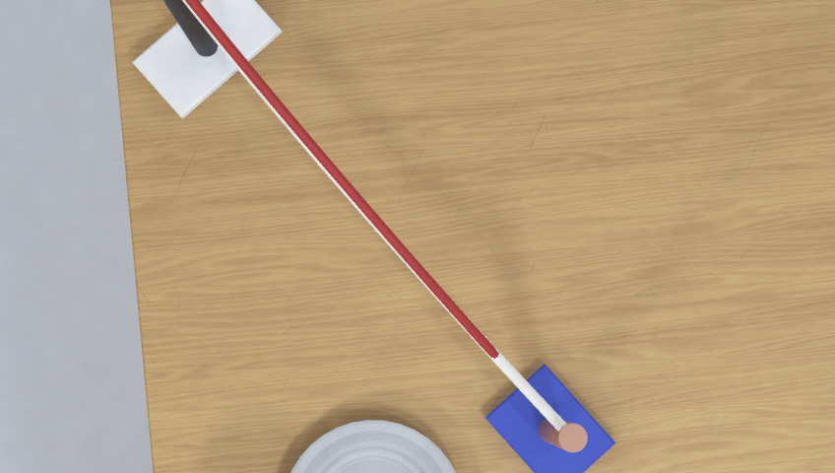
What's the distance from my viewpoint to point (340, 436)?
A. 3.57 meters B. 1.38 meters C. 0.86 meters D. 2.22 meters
B
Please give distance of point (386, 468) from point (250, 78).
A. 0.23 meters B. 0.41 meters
B
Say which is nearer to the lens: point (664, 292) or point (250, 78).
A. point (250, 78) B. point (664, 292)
A
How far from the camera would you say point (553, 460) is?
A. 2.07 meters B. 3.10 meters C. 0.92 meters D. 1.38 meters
D
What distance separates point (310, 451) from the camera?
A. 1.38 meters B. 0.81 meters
A
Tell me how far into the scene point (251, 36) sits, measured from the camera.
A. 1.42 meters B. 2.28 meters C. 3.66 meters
A
